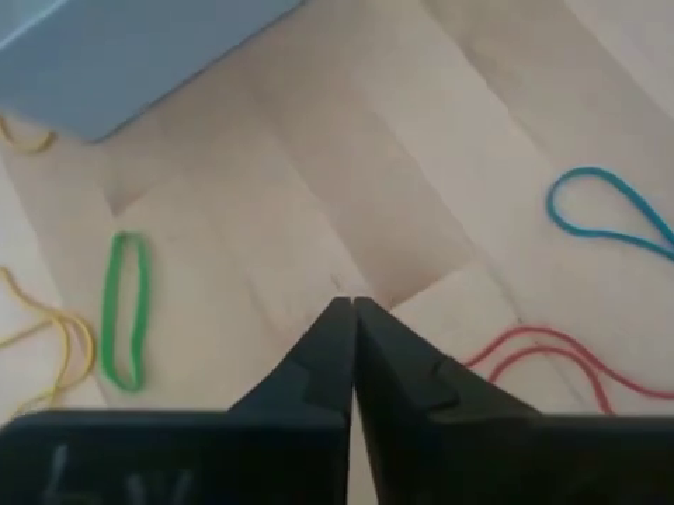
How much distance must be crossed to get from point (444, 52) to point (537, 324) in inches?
5.08

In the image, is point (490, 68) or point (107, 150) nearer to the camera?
point (490, 68)

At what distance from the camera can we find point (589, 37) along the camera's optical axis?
206mm

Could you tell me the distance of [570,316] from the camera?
19.0 cm

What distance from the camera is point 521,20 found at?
21.2 centimetres

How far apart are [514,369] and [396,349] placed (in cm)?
13.1

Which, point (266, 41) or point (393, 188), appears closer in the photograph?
point (393, 188)

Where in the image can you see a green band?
(124, 309)

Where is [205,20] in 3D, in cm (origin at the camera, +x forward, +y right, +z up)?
(20.1, -6.0, 10.6)

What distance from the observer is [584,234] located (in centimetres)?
19.4

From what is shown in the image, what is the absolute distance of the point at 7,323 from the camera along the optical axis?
230 mm

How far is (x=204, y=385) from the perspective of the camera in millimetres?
209

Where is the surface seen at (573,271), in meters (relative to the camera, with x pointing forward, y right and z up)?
(0.193, 0.096, -0.008)

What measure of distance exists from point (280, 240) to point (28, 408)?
6.17 inches

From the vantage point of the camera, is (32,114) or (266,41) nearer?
(32,114)

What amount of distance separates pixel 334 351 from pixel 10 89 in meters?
0.184

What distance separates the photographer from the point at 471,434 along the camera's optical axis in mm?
48

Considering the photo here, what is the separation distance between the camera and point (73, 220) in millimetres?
233
